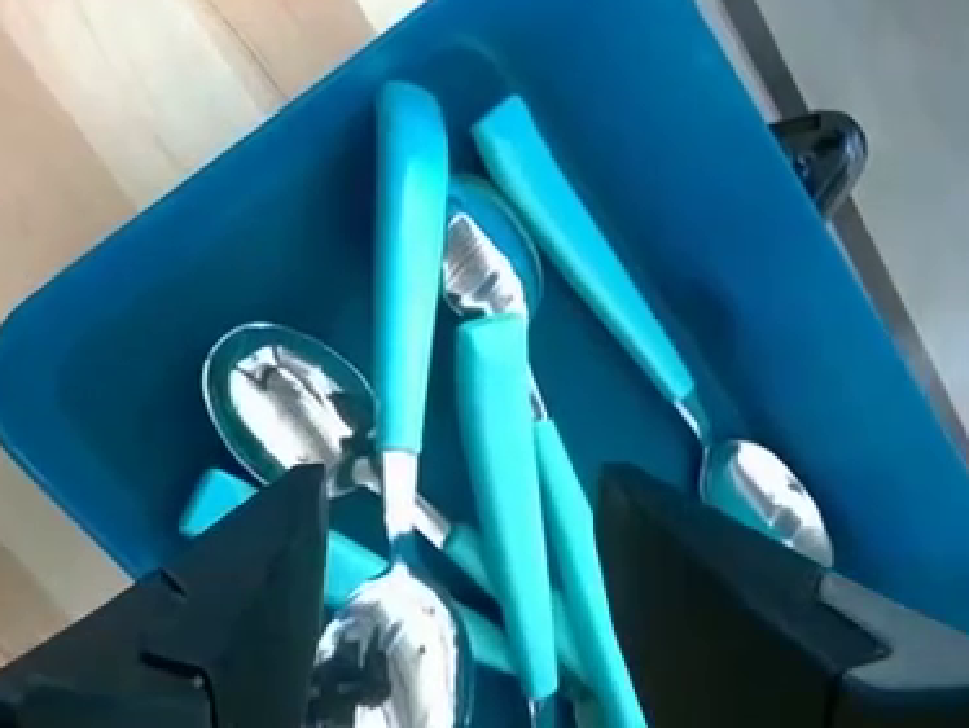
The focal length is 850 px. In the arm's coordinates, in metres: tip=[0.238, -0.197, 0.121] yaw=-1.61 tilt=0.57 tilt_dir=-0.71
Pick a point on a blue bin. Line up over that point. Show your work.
Blue bin: pixel (822, 426)
Where the gripper would land: (265, 470)
Gap right in the image ≈ 0.182 m
Gap up in the image ≈ 0.012 m
Image right, in the arm's axes = (cos(yaw), sin(yaw)) = (cos(-1.61), sin(-1.61)) = (-0.039, -0.999)
Image up, in the arm's axes = (-sin(yaw), cos(yaw)) = (0.999, -0.039)
Move = gap right * image right + gap up * image up = 0.182 * (-0.039, -0.999) + 0.012 * (0.999, -0.039) = (0.005, -0.182) m
New position = tip + move = (0.238, -0.197) + (0.005, -0.182) = (0.243, -0.379) m
Length of the move = sqrt(0.005^2 + (-0.182)^2) = 0.182 m
Lined up before the move (within 0.02 m)? 0.182 >= 0.02, so no
